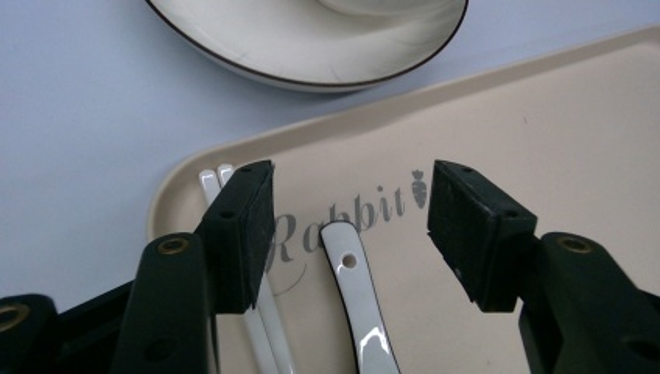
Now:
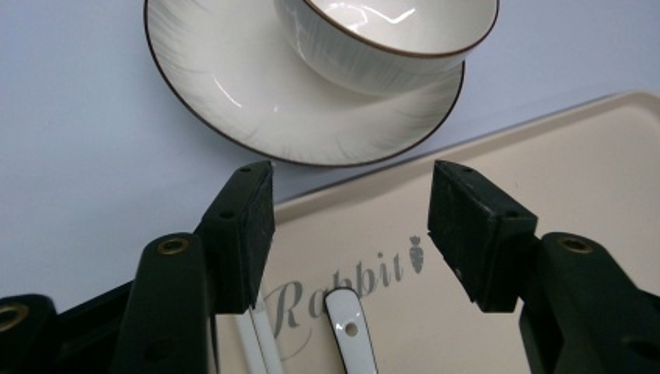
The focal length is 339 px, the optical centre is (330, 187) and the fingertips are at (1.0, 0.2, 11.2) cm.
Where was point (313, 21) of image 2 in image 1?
out of view
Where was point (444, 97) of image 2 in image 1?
[447, 21]
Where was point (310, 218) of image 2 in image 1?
[303, 149]
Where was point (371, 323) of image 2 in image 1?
[371, 257]
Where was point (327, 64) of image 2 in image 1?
out of view
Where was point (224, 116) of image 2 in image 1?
[211, 38]
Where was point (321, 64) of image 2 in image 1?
out of view
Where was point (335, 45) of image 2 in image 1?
out of view
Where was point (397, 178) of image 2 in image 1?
[396, 110]
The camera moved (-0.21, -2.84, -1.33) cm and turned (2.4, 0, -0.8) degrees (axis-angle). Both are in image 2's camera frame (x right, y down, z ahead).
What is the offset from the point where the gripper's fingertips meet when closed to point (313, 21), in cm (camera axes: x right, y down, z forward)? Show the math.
Same point in image 1: out of view, so can't triangulate
Estimated depth ≈ 14.2 cm
Right of the camera = (x - centre x) * depth / focal length = (313 - 330) * 14.2 / 339 = -0.7 cm
Down from the camera = (y - centre y) * depth / focal length = (21 - 187) * 14.2 / 339 = -7.0 cm
Offset = (right, down, depth) - fingertips = (-0.7, -7.0, 14.2) - (1.0, 0.2, 11.2) = (-1.7, -7.2, 3.0) cm
Between the fingers? no
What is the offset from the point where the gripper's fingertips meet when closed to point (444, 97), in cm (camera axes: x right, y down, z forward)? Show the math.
Same point in image 1: (447, 21)
Lens distortion: small
Without the rotation = (447, 21) rotated by (-2.4, 0, 0.8) degrees = (447, 40)
Parallax in y = 40 - 97 = -57 px
Pixels from centre = 40 - 187 = -147 px
Depth = (focal length * move down - pixels from centre * move ahead) / parallax = (339 * (-2.84) - (-147) * (-1.33)) / (-57) = (-962.76 - 195.51) / (-57) = -1158.27 / (-57) = 20.3 cm
Right of the camera = (x - centre x) * depth / focal length = (444 - 330) * 20.3 / 339 = 6.8 cm
Down from the camera = (y - centre y) * depth / focal length = (97 - 187) * 20.3 / 339 = -5.4 cm
Offset = (right, down, depth) - fingertips = (6.8, -5.4, 20.3) - (1.0, 0.2, 11.2) = (5.8, -5.6, 9.1) cm
Between the fingers? no
